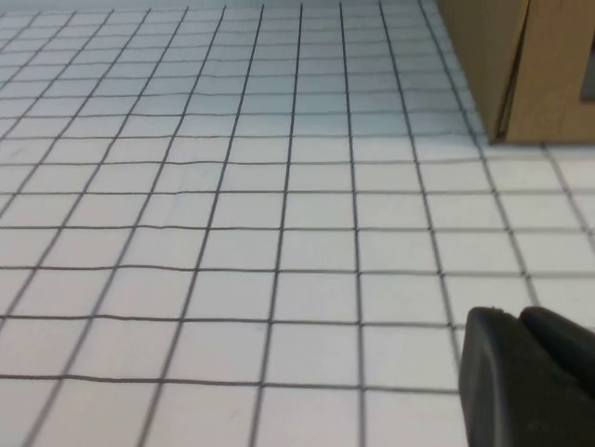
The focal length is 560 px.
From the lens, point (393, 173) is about 39 cm away.
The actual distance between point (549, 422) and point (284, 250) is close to 26 cm.
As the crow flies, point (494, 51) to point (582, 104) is 7 cm.
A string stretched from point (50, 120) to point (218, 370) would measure 30 cm.
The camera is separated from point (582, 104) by 38 cm.
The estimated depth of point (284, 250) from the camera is 33 cm.
